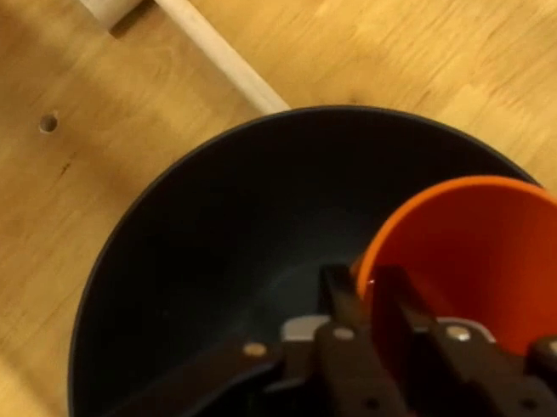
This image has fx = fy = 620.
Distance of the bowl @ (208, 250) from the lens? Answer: Maybe 24.2 centimeters.
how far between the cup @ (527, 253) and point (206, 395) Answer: They're about 12.1 centimeters apart.
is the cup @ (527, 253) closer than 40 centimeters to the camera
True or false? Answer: True.
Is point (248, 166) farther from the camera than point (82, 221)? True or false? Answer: False.
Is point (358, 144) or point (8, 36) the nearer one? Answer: That would be point (358, 144).
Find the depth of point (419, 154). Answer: 21.1 centimeters.
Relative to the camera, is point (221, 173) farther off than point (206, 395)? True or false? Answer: True.
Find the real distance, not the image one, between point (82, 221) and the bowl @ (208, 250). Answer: My estimate is 8.2 centimeters.
